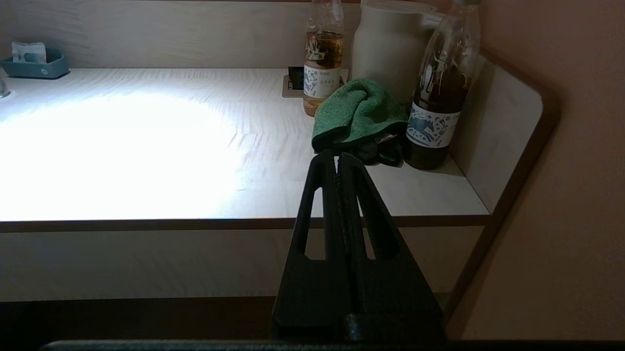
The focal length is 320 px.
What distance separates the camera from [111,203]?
0.39 meters

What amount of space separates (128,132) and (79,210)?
0.609 feet

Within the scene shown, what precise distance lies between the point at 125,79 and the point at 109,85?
0.119ft

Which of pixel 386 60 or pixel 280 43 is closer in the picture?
pixel 386 60

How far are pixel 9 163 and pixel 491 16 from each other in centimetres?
69.8

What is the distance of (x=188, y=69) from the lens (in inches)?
29.92

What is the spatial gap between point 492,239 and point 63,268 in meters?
0.57

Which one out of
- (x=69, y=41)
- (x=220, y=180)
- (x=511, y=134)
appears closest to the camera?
(x=511, y=134)

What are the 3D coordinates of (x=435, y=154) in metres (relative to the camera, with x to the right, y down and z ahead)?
(0.169, -0.030, 0.436)

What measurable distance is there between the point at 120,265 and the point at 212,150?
0.20 meters

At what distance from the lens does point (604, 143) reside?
27.2 centimetres

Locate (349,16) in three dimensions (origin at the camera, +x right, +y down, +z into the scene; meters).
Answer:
(0.081, -0.363, 0.712)

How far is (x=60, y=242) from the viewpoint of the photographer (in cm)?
38.3

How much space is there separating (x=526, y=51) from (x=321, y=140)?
0.906 ft

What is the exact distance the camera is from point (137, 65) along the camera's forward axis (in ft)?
2.49

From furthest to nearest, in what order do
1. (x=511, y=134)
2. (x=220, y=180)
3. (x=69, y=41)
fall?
(x=69, y=41), (x=220, y=180), (x=511, y=134)

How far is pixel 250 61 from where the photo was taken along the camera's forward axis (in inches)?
30.17

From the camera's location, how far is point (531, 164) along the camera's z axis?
0.34 m

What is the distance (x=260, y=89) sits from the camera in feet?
2.22

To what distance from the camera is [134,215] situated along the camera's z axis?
1.230 ft

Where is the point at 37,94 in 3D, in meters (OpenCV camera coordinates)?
(-0.561, -0.165, 0.630)

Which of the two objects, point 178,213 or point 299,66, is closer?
point 178,213

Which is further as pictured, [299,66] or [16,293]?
[299,66]
